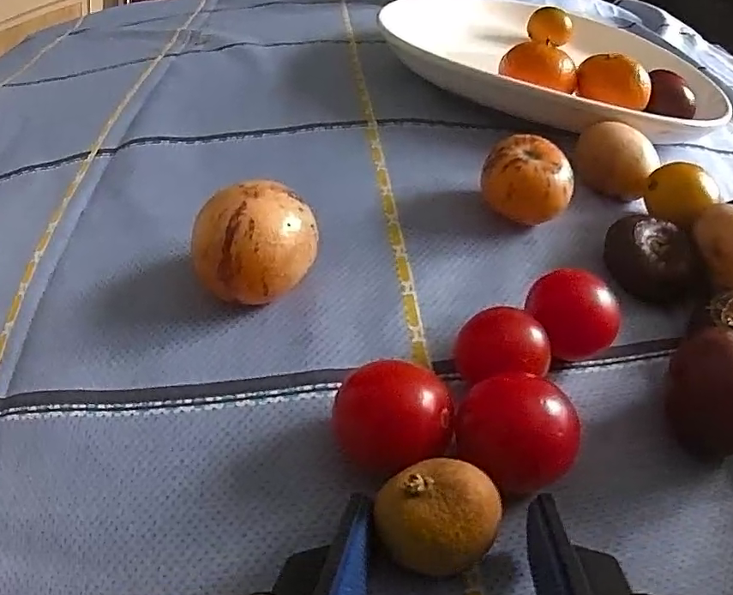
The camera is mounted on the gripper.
closer to viewer pixel x=727, y=135 vs pixel x=345, y=570 = Pixel x=345, y=570.
deeper of pixel x=106, y=33 and pixel x=353, y=165 = Pixel x=106, y=33.
camera-to-pixel x=430, y=183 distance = 23.9cm.
